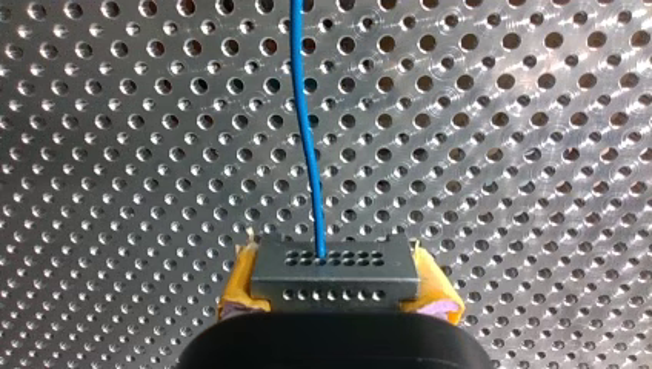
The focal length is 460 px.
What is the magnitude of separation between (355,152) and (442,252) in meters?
0.09

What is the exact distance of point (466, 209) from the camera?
272mm

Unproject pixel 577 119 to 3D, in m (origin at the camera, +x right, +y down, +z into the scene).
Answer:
(0.133, -0.042, 0.247)

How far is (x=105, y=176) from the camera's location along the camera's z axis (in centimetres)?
28.3

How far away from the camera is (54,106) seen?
0.871 feet

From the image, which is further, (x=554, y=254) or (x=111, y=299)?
(x=111, y=299)

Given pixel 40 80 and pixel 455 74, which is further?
pixel 40 80

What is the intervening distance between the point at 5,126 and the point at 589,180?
337 mm

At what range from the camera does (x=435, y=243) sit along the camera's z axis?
285mm

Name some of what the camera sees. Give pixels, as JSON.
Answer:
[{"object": "connector", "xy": [334, 271]}]

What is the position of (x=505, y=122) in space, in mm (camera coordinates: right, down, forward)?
(94, -40, 247)

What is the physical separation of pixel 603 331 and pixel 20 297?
0.41m

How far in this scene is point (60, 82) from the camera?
259mm

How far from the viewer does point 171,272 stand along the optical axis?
0.31 metres

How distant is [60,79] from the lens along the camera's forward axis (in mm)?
256

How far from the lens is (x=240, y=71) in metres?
0.25

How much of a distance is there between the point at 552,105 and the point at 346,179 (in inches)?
4.53

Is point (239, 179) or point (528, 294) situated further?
point (528, 294)
